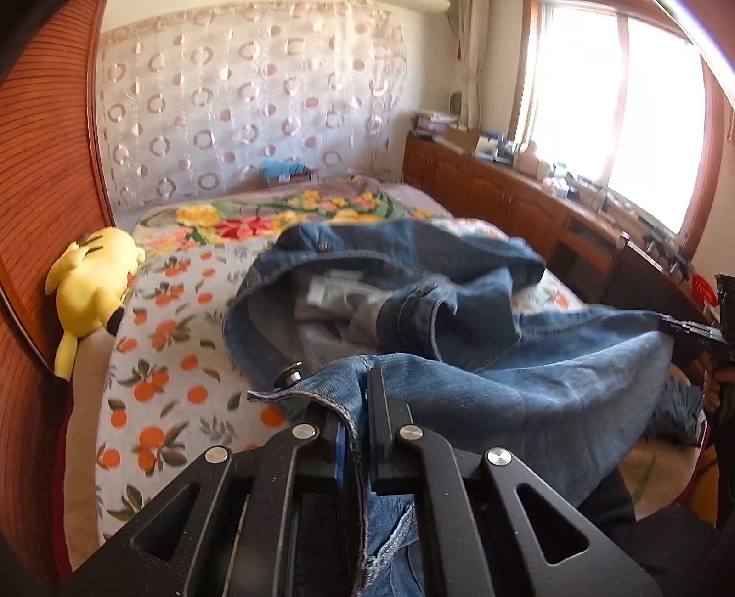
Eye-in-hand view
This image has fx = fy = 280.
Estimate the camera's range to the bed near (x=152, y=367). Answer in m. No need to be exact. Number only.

0.22

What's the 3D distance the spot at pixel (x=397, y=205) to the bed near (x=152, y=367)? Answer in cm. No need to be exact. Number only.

125

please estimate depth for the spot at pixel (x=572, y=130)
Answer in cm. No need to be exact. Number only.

118

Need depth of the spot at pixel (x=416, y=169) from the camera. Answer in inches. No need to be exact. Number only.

80

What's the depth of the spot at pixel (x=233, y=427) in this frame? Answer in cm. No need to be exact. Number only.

20

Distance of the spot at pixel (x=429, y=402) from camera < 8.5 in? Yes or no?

yes

